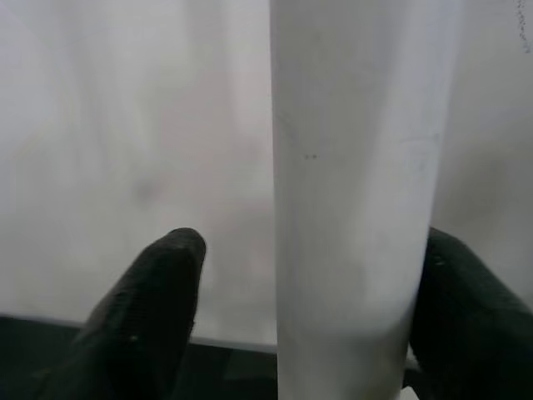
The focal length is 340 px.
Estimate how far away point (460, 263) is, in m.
0.07
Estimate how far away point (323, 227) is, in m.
0.07
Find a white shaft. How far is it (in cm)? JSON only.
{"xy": [363, 67], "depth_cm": 5.7}
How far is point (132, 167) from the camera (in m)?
0.35
